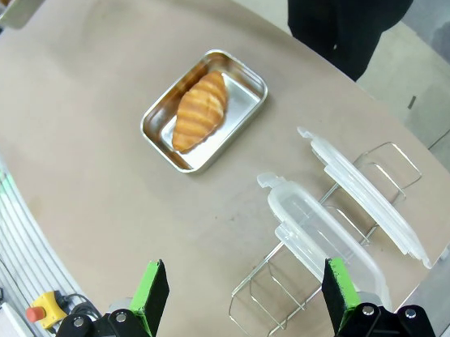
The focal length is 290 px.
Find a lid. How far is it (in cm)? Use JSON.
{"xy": [340, 168], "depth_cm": 28.2}
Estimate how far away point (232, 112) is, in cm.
47.4
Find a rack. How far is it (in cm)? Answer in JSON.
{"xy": [366, 159], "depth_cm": 42.5}
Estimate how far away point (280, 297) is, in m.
0.412
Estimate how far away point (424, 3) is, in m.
1.357
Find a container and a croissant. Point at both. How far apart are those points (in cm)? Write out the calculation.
Container: at (246, 87), depth ≈ 47.2 cm
Croissant: at (202, 109), depth ≈ 44.0 cm
Difference in the image plane ≈ 8.4 cm
Depth difference = 47.2 - 44.0 = 3.2 cm
Distance = sqrt(difference in the image plane^2 + depth difference^2) = sqrt(8.4^2 + 3.2^2) = 9.0 cm
